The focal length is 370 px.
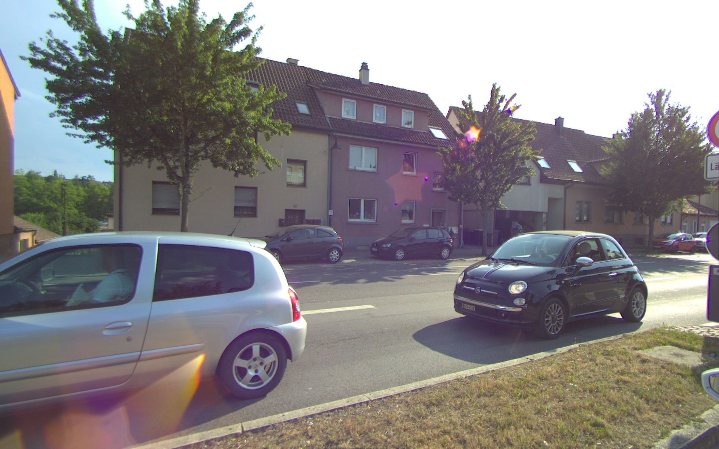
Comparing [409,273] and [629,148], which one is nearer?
[409,273]

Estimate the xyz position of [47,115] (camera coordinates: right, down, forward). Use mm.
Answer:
(-9028, -3094, 10571)

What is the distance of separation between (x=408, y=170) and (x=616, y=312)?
16140 millimetres

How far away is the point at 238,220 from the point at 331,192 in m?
4.93

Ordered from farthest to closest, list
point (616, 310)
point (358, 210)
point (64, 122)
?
point (358, 210), point (64, 122), point (616, 310)

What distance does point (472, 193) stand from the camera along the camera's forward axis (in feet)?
63.4

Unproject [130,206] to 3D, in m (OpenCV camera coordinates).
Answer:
(-9.59, -0.81, 15.26)

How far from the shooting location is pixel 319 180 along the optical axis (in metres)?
19.0

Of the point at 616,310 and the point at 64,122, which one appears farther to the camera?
the point at 64,122

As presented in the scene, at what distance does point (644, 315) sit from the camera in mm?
6487

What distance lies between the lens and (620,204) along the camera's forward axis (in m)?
26.4

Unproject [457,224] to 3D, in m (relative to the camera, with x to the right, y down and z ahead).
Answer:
(6.00, -0.15, 23.34)

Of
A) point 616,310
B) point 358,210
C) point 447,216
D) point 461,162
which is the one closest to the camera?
point 616,310

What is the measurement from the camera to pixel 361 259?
15421mm

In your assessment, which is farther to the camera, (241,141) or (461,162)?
(461,162)

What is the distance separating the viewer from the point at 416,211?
71.9 ft

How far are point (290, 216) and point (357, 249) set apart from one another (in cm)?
383

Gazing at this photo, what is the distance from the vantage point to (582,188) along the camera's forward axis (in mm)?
28445

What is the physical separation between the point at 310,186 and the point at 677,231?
2876 centimetres

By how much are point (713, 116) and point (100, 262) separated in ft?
24.1

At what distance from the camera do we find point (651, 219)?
3256 centimetres

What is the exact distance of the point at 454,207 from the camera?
23.2 metres

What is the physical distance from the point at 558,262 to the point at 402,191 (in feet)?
53.3
